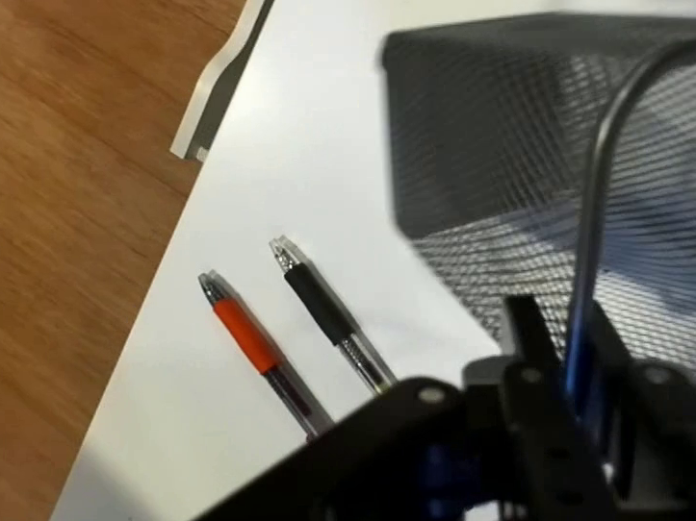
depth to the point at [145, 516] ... 15 inches
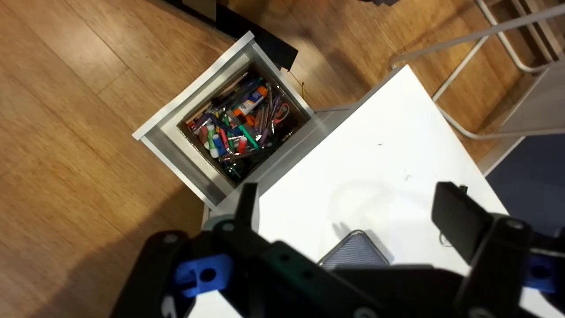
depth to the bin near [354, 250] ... 19 inches
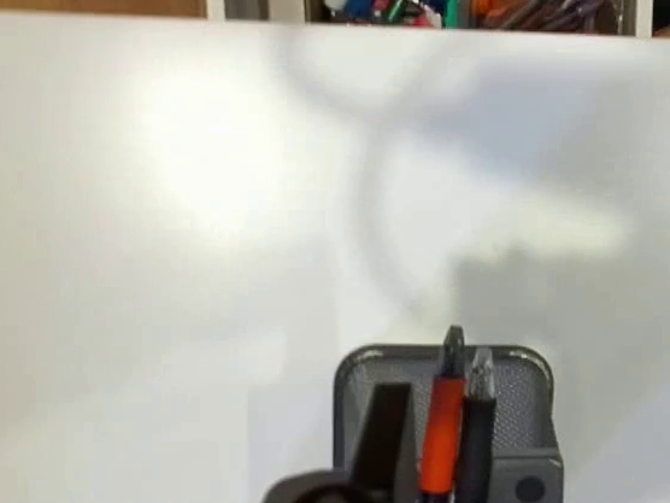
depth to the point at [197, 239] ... 15 inches
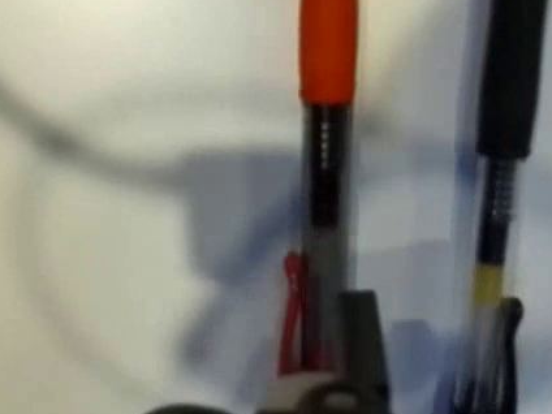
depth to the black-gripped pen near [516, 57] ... 7 inches
